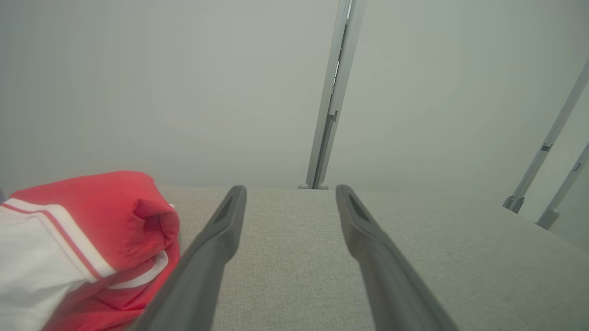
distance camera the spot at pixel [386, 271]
~6.3 cm
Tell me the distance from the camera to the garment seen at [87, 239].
~16.2 cm
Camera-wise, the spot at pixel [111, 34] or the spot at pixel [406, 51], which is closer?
the spot at pixel [111, 34]
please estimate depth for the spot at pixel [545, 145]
~90.5 cm
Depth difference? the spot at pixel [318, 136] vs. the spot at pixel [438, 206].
~21.6 cm
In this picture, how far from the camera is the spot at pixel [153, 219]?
~20.4 cm
